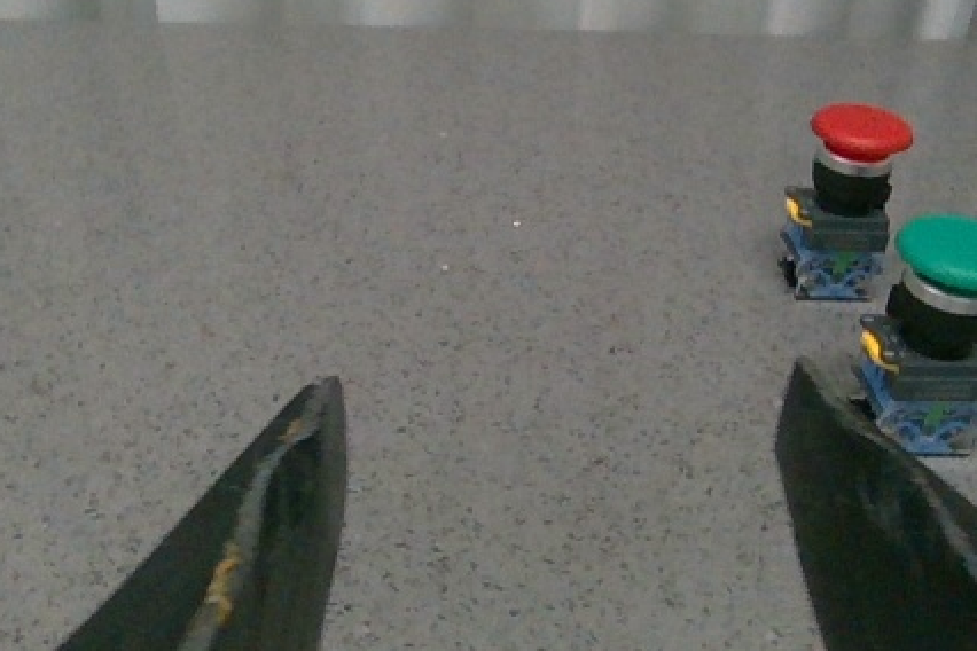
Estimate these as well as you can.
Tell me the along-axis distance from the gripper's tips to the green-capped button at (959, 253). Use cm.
15 centimetres in the pointing direction.
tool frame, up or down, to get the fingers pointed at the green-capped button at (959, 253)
Go down.
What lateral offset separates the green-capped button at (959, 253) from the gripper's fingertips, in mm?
Maybe 138 millimetres right.
